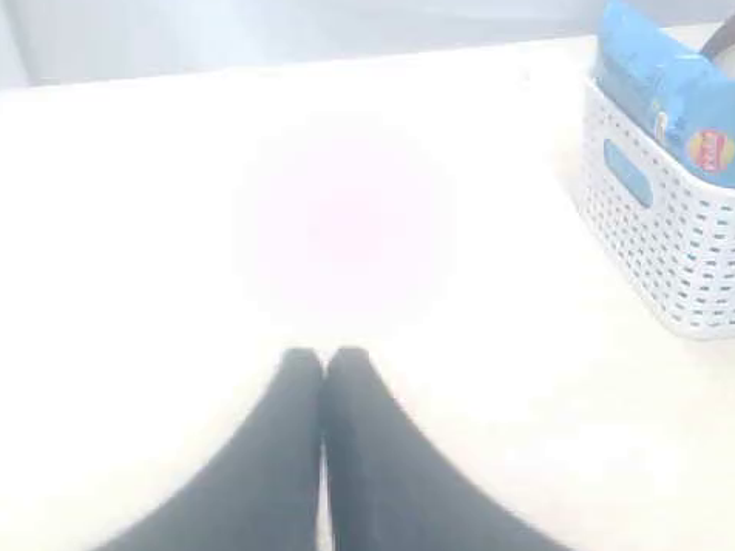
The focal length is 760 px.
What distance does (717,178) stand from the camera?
1.076 ft

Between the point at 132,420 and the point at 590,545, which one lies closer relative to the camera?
the point at 590,545

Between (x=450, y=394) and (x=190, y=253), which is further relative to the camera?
(x=190, y=253)

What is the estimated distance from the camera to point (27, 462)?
1.066 ft

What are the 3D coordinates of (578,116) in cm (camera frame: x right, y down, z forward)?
(15.3, -11.6, 55.7)

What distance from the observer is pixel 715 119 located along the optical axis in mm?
316

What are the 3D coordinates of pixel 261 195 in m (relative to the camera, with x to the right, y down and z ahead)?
(-0.068, -0.052, 0.483)

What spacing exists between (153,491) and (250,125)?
1.037ft

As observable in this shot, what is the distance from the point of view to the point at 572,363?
366mm

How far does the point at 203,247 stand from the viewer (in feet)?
1.444

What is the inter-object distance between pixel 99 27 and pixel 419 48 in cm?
39.7

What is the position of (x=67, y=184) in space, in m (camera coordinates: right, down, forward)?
(-0.200, -0.061, 0.497)

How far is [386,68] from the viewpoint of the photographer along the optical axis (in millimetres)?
632

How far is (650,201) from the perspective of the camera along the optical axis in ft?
1.249

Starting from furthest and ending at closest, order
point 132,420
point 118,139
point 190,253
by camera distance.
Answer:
point 118,139 → point 190,253 → point 132,420

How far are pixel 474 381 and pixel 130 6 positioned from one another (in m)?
0.666

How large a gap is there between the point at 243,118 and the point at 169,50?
0.367 meters

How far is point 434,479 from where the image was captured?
80 mm

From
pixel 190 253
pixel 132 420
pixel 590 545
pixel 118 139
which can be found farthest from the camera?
pixel 118 139

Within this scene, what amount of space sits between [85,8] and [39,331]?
1.824 ft

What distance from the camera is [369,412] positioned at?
94 mm

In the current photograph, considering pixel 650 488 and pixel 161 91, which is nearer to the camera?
pixel 650 488

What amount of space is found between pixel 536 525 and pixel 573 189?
0.245 m
